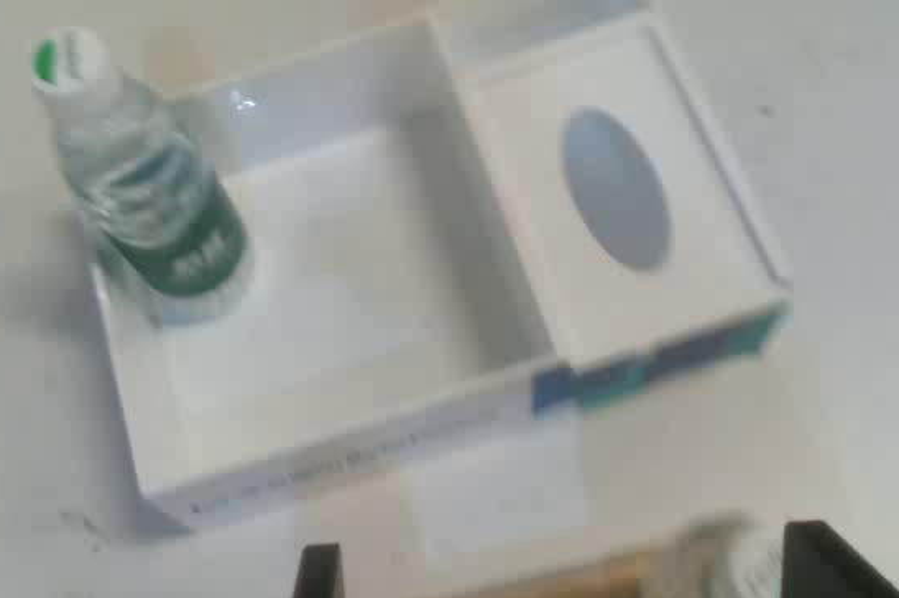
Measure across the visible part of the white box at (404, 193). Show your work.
Real span ≈ 21.4 cm
Edge pixels: (356, 39), (479, 432)
Span in the image = √((479 − 356)² + (432 − 39)²) = 412 px
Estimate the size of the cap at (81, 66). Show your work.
Real span ≈ 3.0 cm
Edge pixels: (37, 89), (107, 54)
Span in the image = √((107 − 37)² + (89 − 54)²) = 78 px
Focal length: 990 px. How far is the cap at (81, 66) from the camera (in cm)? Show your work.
Distance = focal length × real span / span in the image = 990 × 3.0 / 78 = 38.1 cm
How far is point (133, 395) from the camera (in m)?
0.456
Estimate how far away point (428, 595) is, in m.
0.475
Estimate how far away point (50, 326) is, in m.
0.538
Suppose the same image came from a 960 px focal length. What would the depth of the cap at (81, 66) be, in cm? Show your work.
Distance = focal length × real span / span in the image = 960 × 3.0 / 78 = 36.9 cm
